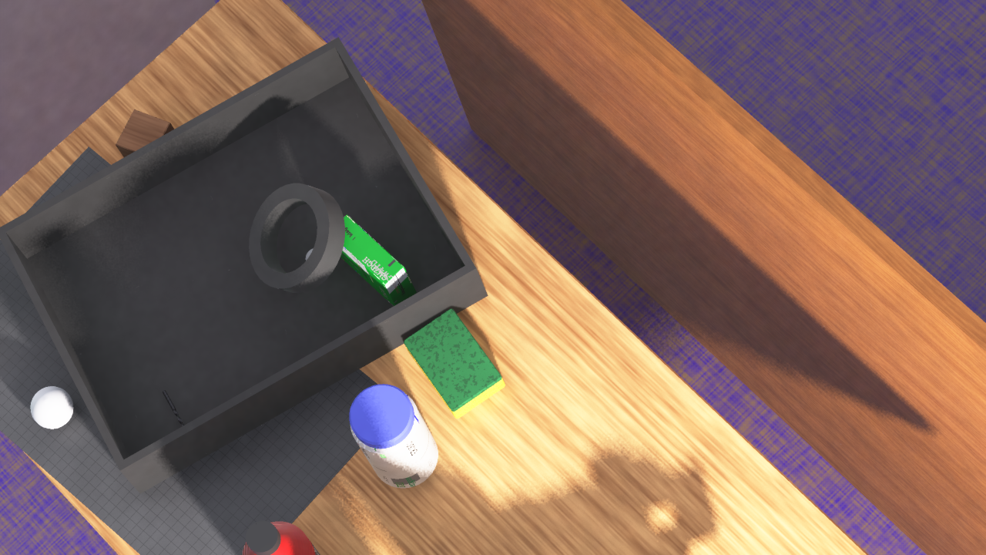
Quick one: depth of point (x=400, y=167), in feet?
9.8 feet.
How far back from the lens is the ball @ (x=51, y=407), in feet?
9.5 feet.
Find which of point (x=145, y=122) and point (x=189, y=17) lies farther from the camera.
Point (x=189, y=17).
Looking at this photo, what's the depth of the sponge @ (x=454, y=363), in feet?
9.4 feet.
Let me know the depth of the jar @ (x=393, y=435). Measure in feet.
9.0 feet.
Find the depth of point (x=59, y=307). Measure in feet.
9.8 feet.
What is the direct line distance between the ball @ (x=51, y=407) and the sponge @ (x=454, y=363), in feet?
1.3 feet.
